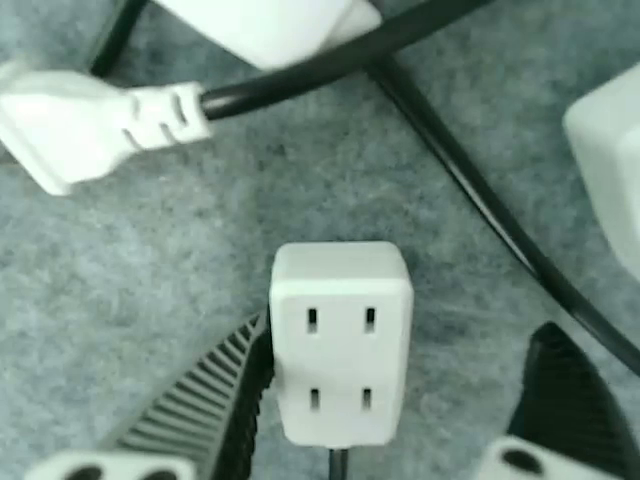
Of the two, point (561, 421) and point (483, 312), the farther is point (483, 312).
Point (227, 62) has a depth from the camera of 9.2 centimetres.
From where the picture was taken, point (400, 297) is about 9.2 centimetres away.
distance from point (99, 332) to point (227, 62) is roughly 7.6 centimetres
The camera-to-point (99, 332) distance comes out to 11.8 centimetres.
